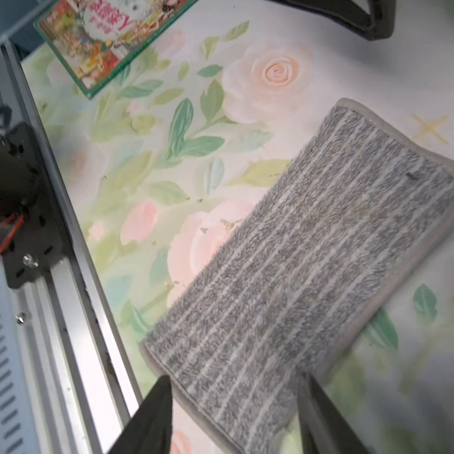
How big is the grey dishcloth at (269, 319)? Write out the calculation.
Actual size ~ 24.6 cm
Edges: (194, 418), (407, 139)
Size in pixels = sqrt((407 - 194)**2 + (418 - 139)**2) = 351 px
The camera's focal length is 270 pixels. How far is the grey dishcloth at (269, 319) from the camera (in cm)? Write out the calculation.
Distance = focal length * actual size / size in pixels = 270 * 24.6 / 351 = 18.9 cm
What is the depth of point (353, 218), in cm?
19.7
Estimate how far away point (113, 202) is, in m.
0.269
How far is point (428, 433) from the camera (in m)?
0.151
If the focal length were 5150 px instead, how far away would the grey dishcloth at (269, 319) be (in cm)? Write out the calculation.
Distance = focal length * actual size / size in pixels = 5150 * 24.6 / 351 = 360.9 cm
